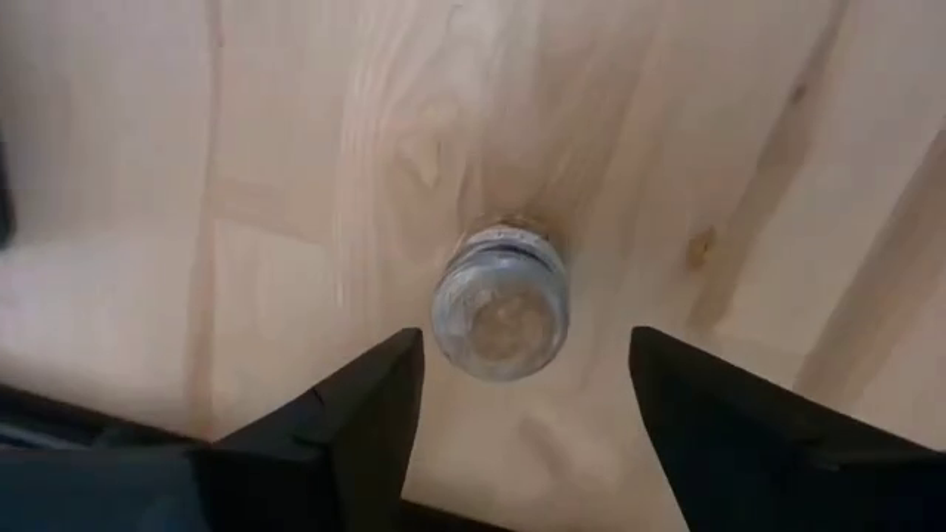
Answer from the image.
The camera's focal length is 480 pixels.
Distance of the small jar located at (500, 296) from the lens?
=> 4.9in.
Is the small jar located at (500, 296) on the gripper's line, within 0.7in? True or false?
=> True.
